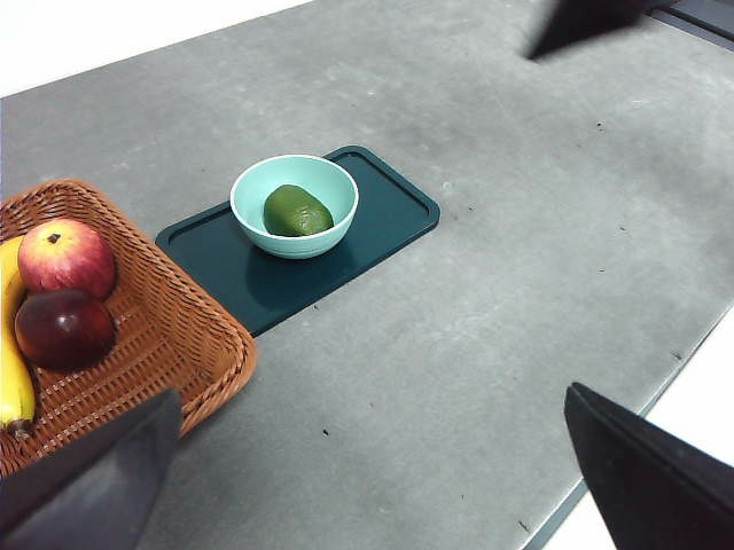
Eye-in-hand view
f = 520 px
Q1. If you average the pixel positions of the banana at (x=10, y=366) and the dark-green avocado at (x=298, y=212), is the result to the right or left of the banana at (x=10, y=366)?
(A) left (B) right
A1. B

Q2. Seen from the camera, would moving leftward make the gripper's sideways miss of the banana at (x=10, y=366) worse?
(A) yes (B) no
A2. B

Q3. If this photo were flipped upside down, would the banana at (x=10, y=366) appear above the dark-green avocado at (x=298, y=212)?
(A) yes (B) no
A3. A

